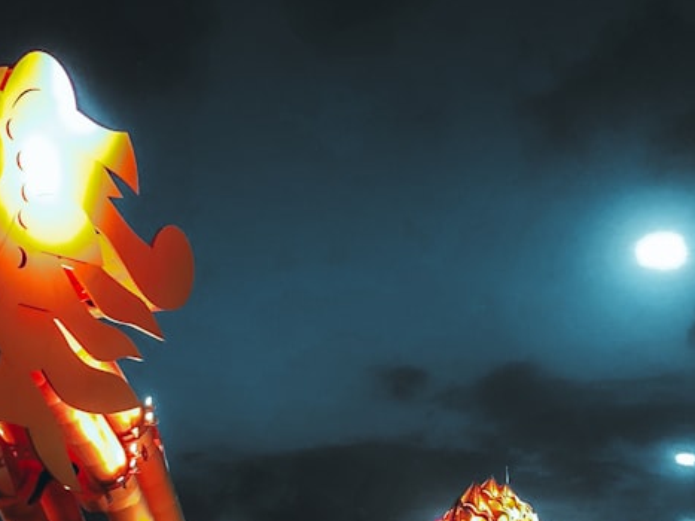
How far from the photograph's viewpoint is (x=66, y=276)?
773 inches

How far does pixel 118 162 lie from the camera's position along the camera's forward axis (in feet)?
68.7

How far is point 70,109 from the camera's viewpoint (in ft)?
66.8

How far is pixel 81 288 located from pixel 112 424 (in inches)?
223

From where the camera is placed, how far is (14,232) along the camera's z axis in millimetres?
18883

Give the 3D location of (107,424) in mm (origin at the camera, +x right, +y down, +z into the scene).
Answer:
(-6295, 4310, 24678)

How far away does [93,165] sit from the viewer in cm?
2045

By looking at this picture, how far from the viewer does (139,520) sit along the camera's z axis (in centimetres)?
2699

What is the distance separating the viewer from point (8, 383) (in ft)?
59.3

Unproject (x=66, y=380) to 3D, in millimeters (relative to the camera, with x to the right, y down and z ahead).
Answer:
(-5709, 2415, 19030)

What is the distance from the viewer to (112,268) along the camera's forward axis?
69.9 ft

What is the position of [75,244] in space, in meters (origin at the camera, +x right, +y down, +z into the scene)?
(-5.70, -0.34, 19.87)

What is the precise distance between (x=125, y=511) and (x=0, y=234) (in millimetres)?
10978

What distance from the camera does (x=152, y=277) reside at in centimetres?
2119
